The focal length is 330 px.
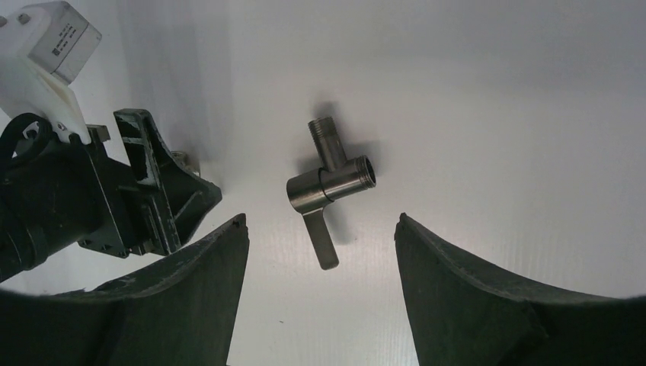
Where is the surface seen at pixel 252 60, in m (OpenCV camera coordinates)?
(-0.059, -0.099, 0.266)

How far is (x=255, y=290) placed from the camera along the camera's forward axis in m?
0.32

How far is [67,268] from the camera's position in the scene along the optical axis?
409mm

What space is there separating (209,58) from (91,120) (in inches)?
6.29

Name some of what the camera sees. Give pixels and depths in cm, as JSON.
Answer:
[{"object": "dark T-shaped tap", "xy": [329, 183], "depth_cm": 24.3}]

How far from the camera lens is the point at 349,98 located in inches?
9.81

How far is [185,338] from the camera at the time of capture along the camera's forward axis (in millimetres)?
80

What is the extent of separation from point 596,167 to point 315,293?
0.23m

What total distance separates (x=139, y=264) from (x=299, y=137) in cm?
24.8

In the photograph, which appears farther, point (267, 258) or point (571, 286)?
point (267, 258)

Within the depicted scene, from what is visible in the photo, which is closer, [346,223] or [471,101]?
[471,101]

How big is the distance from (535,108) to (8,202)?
31.1cm

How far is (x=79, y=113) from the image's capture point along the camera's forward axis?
7.46 inches

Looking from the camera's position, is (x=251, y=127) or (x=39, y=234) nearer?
(x=39, y=234)

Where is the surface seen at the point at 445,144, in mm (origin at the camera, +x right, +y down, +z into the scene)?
(86, -28, 235)

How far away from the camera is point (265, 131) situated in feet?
0.91

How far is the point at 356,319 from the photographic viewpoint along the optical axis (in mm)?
295

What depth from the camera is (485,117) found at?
8.80 inches
